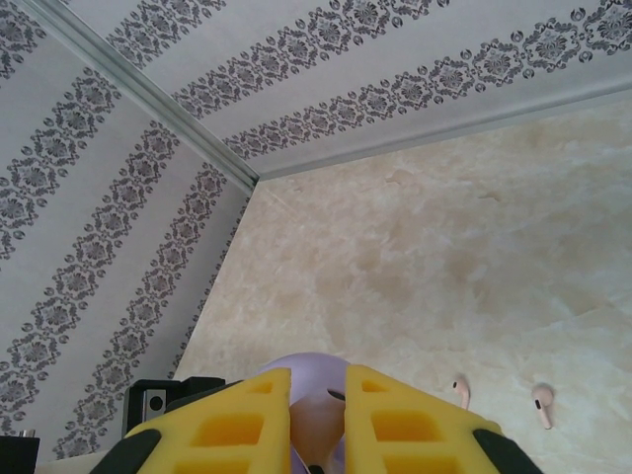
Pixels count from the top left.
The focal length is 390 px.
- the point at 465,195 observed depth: 50 centimeters
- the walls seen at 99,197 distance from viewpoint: 68 centimeters
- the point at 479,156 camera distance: 52 centimeters
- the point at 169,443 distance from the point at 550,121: 56 centimeters
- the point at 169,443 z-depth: 6 centimeters
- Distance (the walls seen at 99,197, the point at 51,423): 37 centimeters
